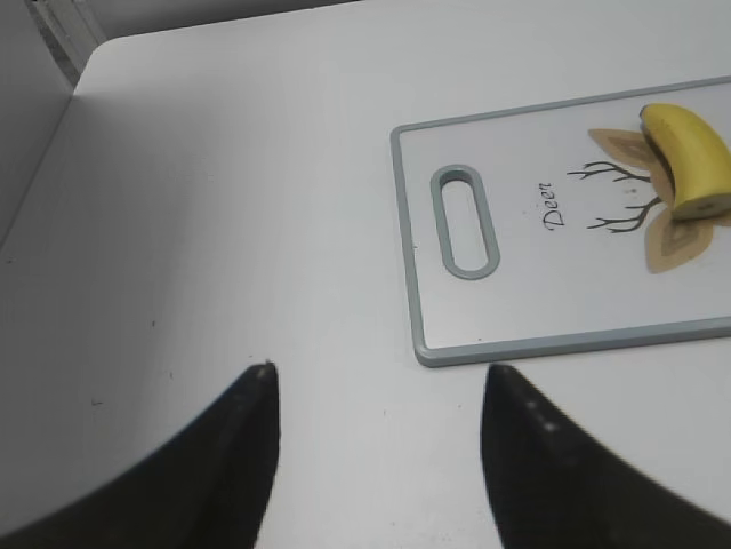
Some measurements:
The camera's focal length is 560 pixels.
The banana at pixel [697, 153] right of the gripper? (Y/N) Y
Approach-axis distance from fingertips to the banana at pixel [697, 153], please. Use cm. 28.7 cm
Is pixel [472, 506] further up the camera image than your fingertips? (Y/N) N
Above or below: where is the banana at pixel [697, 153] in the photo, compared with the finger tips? above
